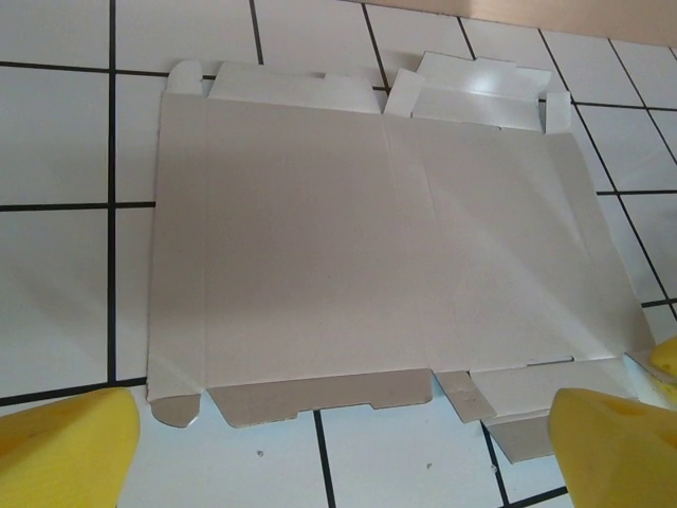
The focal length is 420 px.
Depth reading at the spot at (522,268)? 30 cm
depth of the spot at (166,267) 23 cm
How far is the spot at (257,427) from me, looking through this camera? 22 cm
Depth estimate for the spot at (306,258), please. 26 cm
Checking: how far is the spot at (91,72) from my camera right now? 27 cm
